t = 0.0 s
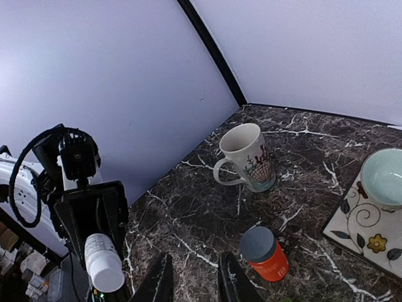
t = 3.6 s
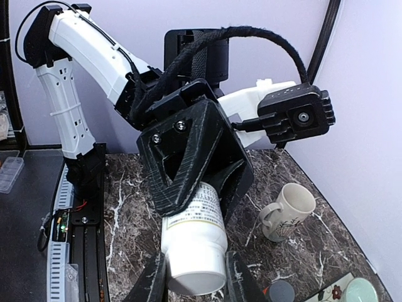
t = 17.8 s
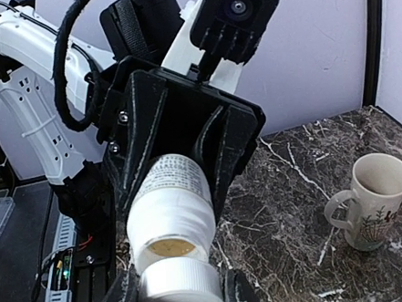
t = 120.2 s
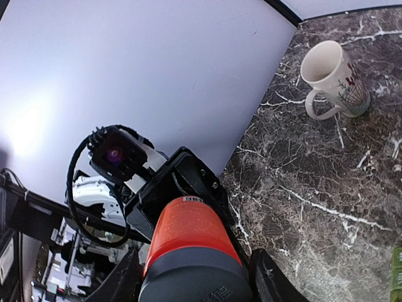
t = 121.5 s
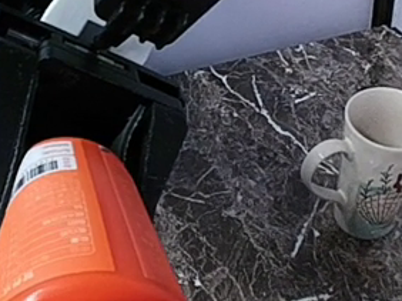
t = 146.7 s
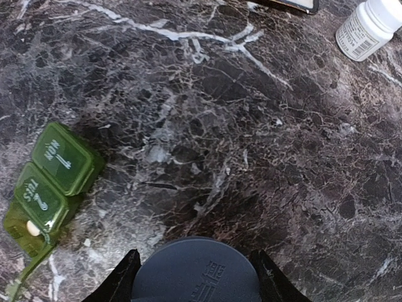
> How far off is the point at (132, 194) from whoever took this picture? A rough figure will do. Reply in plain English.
Looks like 125mm.
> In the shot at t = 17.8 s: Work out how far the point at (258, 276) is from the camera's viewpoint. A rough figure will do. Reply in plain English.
I'd say 457mm.
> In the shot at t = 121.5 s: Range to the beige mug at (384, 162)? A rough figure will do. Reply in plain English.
423mm, roughly.
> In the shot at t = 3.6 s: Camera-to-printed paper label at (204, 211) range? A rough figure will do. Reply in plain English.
The camera is 104mm from the printed paper label at (204, 211).
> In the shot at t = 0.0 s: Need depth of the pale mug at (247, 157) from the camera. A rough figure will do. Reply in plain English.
Looks like 408mm.
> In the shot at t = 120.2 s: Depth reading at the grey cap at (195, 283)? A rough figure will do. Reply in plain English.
Roughly 75mm from the viewpoint.
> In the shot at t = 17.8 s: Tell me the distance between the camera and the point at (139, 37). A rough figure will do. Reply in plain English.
Estimated at 239mm.
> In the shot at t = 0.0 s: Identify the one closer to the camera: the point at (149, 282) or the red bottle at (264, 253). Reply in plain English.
The point at (149, 282) is nearer.
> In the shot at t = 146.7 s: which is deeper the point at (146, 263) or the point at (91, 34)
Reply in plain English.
I think the point at (91, 34).
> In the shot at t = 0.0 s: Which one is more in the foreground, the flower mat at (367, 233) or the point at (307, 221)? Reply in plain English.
The flower mat at (367, 233) is the nearer one.
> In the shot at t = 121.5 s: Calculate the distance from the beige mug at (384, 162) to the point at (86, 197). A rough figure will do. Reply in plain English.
Approximately 354mm.
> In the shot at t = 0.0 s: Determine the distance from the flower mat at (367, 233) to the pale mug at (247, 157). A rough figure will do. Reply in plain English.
My estimate is 266mm.
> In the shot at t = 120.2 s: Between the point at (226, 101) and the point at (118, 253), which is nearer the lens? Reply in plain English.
the point at (226, 101)
